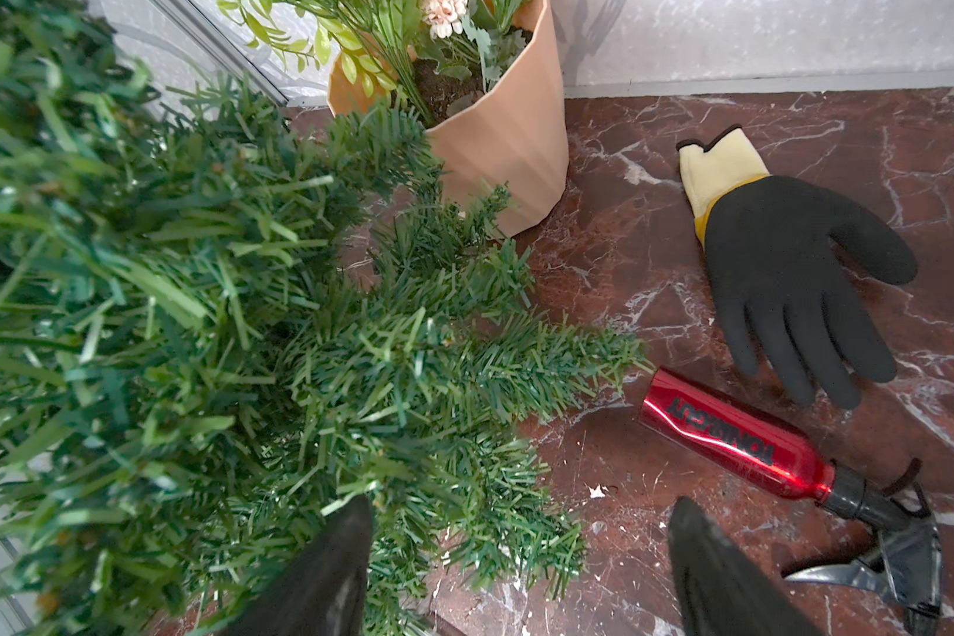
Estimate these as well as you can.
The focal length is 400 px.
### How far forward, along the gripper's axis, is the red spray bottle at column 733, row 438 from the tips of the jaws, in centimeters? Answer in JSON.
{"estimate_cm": 13.6}

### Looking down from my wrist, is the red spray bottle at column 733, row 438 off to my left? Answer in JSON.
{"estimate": false}

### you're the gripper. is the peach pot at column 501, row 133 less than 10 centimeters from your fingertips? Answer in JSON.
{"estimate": false}

